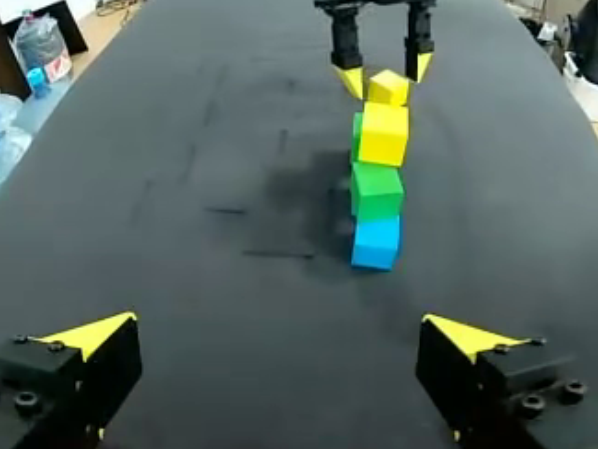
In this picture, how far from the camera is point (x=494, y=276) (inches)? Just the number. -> 10.8
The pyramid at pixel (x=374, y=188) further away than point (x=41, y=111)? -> no
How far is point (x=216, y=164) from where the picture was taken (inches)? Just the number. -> 13.6
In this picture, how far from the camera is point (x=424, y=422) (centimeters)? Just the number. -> 21.6
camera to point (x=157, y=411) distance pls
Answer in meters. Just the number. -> 0.220
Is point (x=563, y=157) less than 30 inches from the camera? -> yes
